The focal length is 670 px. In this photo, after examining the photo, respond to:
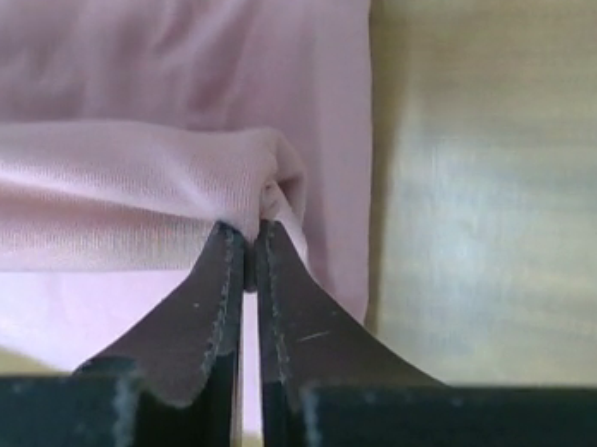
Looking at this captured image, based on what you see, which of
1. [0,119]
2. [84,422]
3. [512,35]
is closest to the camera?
[84,422]

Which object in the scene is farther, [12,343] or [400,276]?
[12,343]

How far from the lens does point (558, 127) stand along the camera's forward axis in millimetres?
243

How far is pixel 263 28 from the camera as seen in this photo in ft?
0.862

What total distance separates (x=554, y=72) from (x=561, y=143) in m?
0.026

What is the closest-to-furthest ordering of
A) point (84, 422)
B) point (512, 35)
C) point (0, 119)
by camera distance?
point (84, 422) → point (512, 35) → point (0, 119)

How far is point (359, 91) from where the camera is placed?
260 mm

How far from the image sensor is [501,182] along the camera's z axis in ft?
0.841

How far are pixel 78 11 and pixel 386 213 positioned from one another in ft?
0.533

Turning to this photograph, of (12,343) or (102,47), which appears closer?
(102,47)

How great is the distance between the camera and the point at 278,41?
10.34 inches

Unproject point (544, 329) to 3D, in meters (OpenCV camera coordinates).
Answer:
(0.097, 0.041, 0.270)

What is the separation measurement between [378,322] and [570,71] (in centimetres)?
12.7

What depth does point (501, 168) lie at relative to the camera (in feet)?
0.835

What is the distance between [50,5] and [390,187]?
0.173 meters

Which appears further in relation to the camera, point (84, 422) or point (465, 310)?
point (465, 310)

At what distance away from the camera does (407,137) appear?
0.262 metres

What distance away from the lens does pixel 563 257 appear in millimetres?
258

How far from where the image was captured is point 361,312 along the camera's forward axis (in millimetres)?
291

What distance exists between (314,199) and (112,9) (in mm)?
121

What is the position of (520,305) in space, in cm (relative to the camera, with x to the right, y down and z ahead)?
(8.8, 3.1, 27.0)

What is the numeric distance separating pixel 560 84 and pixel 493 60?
2.5cm

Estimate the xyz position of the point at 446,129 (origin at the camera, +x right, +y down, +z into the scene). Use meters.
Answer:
(0.056, -0.038, 0.256)
